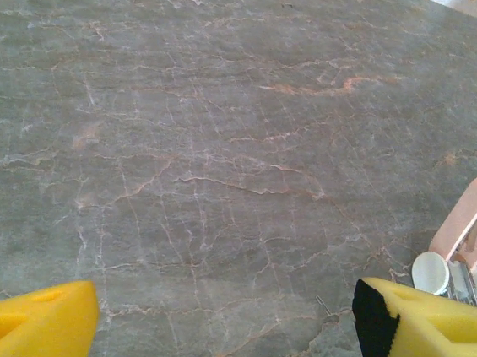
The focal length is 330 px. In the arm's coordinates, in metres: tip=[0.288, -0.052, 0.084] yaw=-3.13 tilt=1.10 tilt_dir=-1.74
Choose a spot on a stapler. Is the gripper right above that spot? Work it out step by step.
Stapler: at (465, 232)
Where the gripper would land: (172, 340)
Error right in the picture ~ 0.155 m
Error up in the picture ~ 0.055 m
Picture right, in the arm's axes = (cos(yaw), sin(yaw)) = (cos(-3.13), sin(-3.13)) = (-1.000, -0.012)
Picture up, in the arm's axes = (-sin(yaw), cos(yaw)) = (0.012, -1.000)
Move = error right * picture right + error up * picture up = 0.155 * (-1.000, -0.012) + 0.055 * (0.012, -1.000) = (-0.154, -0.057) m
New position = tip + move = (0.288, -0.052) + (-0.154, -0.057) = (0.134, -0.109) m
Length of the move = sqrt((-0.154)**2 + (-0.057)**2) = 0.164 m
Lined up (within 0.02 m)? 0.164 >= 0.02, so no
